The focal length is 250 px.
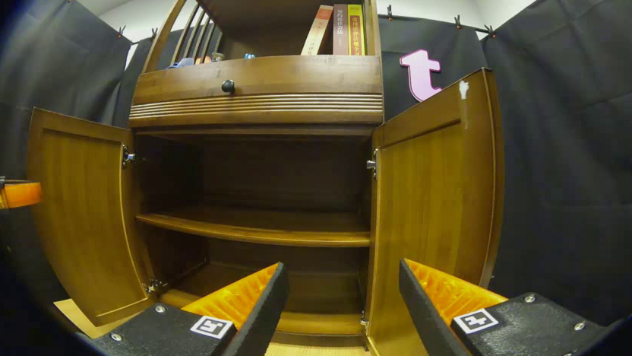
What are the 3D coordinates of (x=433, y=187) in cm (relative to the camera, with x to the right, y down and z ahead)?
(10.8, 1.2, 20.8)

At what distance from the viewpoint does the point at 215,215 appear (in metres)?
0.568

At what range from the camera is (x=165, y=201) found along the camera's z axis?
22.17 inches

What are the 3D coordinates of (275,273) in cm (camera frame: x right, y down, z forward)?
(-2.5, 6.6, 13.6)

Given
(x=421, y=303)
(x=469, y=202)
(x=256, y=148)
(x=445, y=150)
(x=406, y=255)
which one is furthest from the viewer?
(x=256, y=148)

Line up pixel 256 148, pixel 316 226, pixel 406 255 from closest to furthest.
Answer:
pixel 406 255, pixel 316 226, pixel 256 148

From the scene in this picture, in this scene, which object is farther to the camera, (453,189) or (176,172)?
(176,172)

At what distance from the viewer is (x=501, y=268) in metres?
0.658

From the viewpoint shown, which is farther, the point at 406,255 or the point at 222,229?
the point at 222,229

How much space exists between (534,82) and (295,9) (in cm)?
93.2

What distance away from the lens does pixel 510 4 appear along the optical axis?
815 mm

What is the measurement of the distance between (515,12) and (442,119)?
5.724ft

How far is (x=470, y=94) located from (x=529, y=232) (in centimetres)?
79.3

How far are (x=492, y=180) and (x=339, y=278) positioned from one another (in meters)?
0.705

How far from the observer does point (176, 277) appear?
0.566m

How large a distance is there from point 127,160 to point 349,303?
664 mm

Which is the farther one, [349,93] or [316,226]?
[316,226]

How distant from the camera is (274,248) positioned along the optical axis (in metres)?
0.795

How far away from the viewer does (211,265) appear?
74.3cm

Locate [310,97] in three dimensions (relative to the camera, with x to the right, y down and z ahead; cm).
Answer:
(-1.1, -15.3, 39.4)

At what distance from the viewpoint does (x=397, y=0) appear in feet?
4.031

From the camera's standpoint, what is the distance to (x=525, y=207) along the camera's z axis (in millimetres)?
610

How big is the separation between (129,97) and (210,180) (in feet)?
2.479
